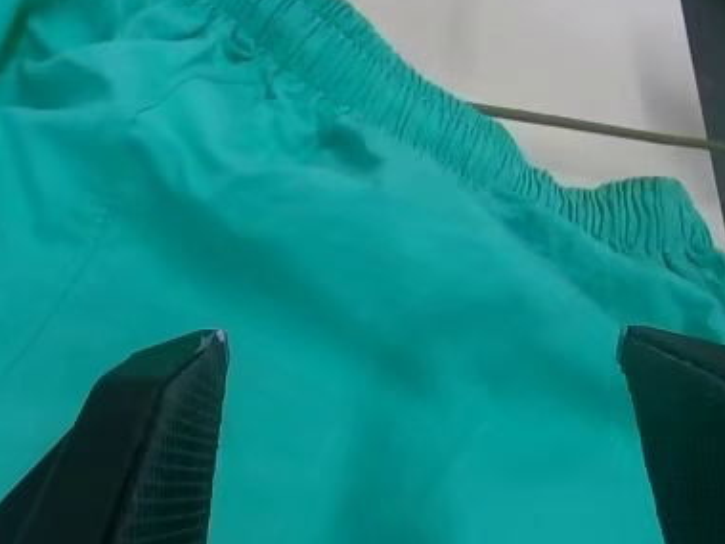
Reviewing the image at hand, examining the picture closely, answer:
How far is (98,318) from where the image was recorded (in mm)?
160

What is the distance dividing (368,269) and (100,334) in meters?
0.059

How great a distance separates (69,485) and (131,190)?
4.70 inches

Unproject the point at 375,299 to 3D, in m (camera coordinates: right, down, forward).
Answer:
(0.003, 0.006, 0.170)

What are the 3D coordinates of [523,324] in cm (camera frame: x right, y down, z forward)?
(3.7, 1.2, 17.4)

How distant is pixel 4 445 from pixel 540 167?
0.662ft

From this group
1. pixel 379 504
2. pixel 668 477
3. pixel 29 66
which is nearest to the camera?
pixel 668 477

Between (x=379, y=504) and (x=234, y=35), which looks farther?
(x=234, y=35)

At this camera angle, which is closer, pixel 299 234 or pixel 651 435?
pixel 651 435

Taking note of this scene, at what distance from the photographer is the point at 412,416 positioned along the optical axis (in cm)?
16.0

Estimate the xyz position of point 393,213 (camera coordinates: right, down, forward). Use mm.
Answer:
(7, -13, 178)

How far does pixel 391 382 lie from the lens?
0.538ft

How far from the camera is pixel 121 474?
0.219ft

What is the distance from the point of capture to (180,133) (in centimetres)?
18.6

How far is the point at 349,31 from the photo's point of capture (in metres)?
0.244

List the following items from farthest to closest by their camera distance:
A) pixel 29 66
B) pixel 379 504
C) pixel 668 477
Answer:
pixel 29 66, pixel 379 504, pixel 668 477

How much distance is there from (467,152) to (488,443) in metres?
0.110

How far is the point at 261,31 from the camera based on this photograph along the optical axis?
0.781ft

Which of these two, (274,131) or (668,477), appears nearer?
(668,477)

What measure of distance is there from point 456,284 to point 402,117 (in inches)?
3.30

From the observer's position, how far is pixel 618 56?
382mm

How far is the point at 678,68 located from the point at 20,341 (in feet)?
1.177

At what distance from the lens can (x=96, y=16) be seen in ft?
0.735
